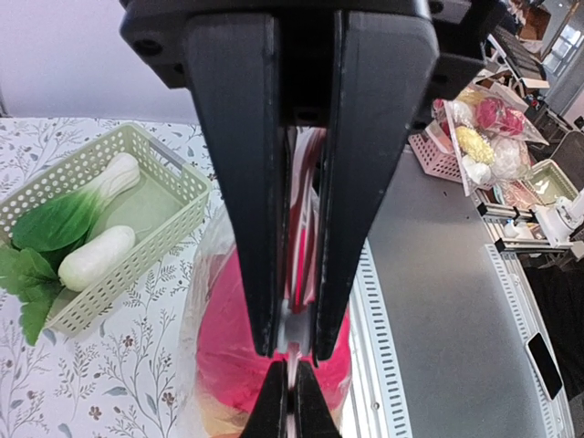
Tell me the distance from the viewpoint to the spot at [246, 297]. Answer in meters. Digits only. 0.069
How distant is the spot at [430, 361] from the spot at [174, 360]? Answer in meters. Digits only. 0.377
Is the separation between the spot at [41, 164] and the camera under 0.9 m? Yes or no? yes
